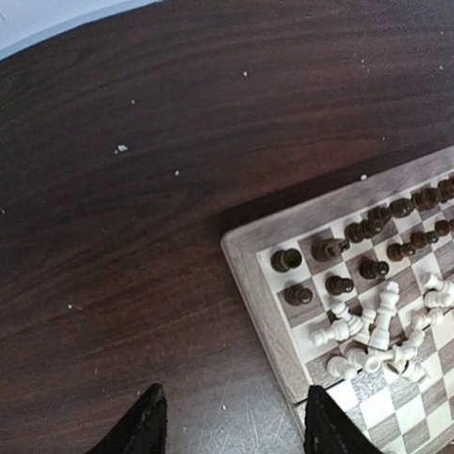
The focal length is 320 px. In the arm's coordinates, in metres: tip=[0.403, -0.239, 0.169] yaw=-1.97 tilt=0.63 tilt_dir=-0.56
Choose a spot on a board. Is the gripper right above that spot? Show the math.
Board: pixel (285, 325)
Spot straight below the gripper: (213, 339)
Gap right in the picture ≈ 0.051 m
Gap up in the picture ≈ 0.013 m
Picture right, in the arm's axes = (cos(yaw), sin(yaw)) = (cos(-1.97), sin(-1.97)) = (-0.389, -0.921)
Picture up, in the arm's axes = (-sin(yaw), cos(yaw)) = (0.921, -0.389)
Move = gap right × picture right + gap up × picture up = 0.051 × (-0.389, -0.921) + 0.013 × (0.921, -0.389) = (-0.008, -0.052) m
Goal = tip + move = (0.403, -0.239) + (-0.008, -0.052) = (0.395, -0.291) m
Length of the move = √((-0.008)² + (-0.052)²) = 0.053 m
Lined up (within 0.02 m)? 0.053 ≥ 0.02, so no
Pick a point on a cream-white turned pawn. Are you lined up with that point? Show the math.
Cream-white turned pawn: pixel (340, 307)
Spot straight below the gripper: (213, 339)
Gap right in the picture ≈ 0.091 m
Gap up in the picture ≈ 0.025 m
Picture right, in the arm's axes = (cos(yaw), sin(yaw)) = (cos(-1.97), sin(-1.97)) = (-0.389, -0.921)
Picture up, in the arm's axes = (-sin(yaw), cos(yaw)) = (0.921, -0.389)
Move = gap right × picture right + gap up × picture up = 0.091 × (-0.389, -0.921) + 0.025 × (0.921, -0.389) = (-0.012, -0.094) m
Goal = tip + move = (0.403, -0.239) + (-0.012, -0.094) = (0.391, -0.333) m
Length of the move = √((-0.012)² + (-0.094)²) = 0.095 m
Lined up (within 0.02 m)? 0.095 ≥ 0.02, so no
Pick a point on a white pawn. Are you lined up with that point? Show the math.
White pawn: pixel (337, 331)
Spot straight below the gripper: (213, 339)
Gap right in the picture ≈ 0.088 m
Gap up in the picture ≈ 0.008 m
Picture right, in the arm's axes = (cos(yaw), sin(yaw)) = (cos(-1.97), sin(-1.97)) = (-0.389, -0.921)
Picture up, in the arm's axes = (-sin(yaw), cos(yaw)) = (0.921, -0.389)
Move = gap right × picture right + gap up × picture up = 0.088 × (-0.389, -0.921) + 0.008 × (0.921, -0.389) = (-0.027, -0.084) m
Goal = tip + move = (0.403, -0.239) + (-0.027, -0.084) = (0.376, -0.323) m
Length of the move = √((-0.027)² + (-0.084)²) = 0.088 m
Lined up (within 0.02 m)? 0.088 ≥ 0.02, so no
